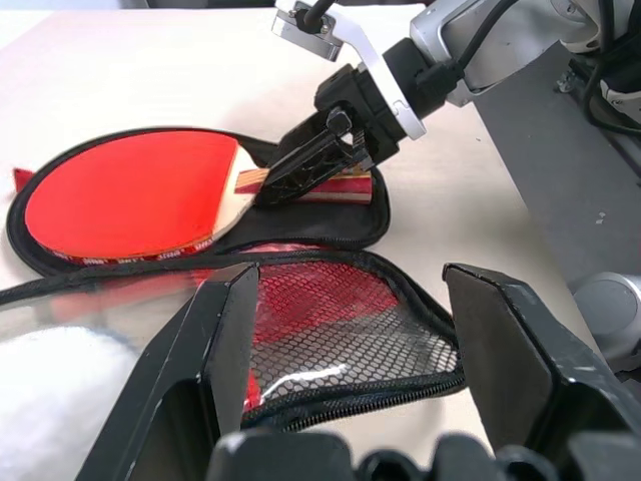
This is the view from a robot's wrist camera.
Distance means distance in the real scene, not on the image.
**Question:** Between the spot at pixel (451, 97) and the spot at pixel (223, 162), how far is it? Tell me briefly.
**Answer:** Straight line: 17 cm.

**Question:** Is the spot at pixel (302, 242) set back farther from the camera than the spot at pixel (426, 196)? (Y/N)
**Answer:** N

**Question:** In this picture, how far from the camera is the spot at pixel (495, 324)? Answer in a sentence.
**Answer:** The depth is 8 cm.

**Question:** How far away from the viewer does the spot at pixel (551, 18) sit? Answer in a sentence.
**Answer:** I'd say 21 cm.

**Question:** Distance of the spot at pixel (155, 230) from camera < 51 cm? (Y/N)
**Answer:** Y

**Question:** Okay, the spot at pixel (223, 162) versus the spot at pixel (451, 97): which one's closer to the camera? Answer in a sentence.
**Answer:** The spot at pixel (451, 97) is closer.

